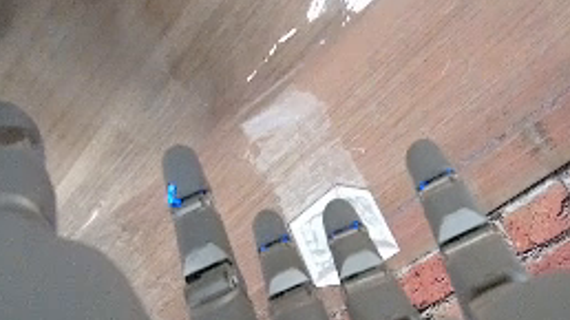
The spot at column 400, row 76 and the spot at column 400, row 168: which one is nearer to the camera?
the spot at column 400, row 76
Is the spot at column 345, row 148 nearer to the camera than the spot at column 171, row 45, or the other way round?
the spot at column 171, row 45
Estimate, in the real 3D scene, the distance from the spot at column 345, row 148 to the spot at column 367, row 153.
approx. 28 millimetres
How big is the depth gap between the spot at column 445, row 135 and the spot at column 465, row 34?
approx. 109 millimetres
